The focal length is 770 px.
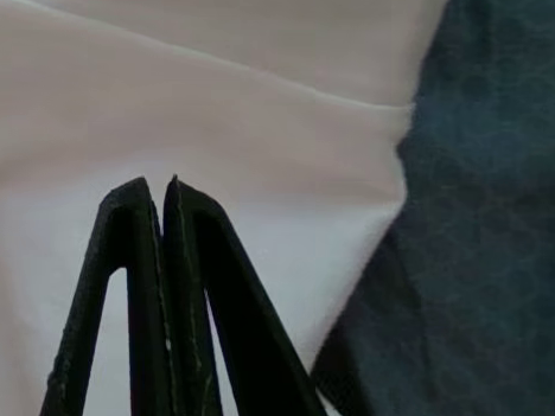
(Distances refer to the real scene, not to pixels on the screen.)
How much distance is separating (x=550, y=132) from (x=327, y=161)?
0.061 meters

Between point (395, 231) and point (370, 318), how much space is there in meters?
0.023

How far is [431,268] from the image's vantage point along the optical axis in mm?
197

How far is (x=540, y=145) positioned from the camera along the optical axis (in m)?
0.197

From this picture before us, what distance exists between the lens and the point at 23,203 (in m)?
0.172

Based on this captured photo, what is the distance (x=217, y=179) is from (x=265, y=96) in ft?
0.070

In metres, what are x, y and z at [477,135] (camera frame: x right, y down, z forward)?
(0.045, -0.017, 0.197)

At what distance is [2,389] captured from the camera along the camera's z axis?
7.41 inches

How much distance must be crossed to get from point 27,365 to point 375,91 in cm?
10.2

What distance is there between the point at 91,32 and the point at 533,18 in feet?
0.344

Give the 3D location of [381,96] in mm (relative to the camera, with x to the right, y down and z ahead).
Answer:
(20, -22, 164)

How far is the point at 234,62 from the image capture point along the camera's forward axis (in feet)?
0.518

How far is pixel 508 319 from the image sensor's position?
19.7 centimetres

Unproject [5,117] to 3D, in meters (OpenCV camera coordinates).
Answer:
(-0.062, -0.021, 0.169)

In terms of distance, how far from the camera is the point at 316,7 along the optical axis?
0.158 metres

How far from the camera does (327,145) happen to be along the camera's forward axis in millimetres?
164

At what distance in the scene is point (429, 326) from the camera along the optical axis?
19.8 cm
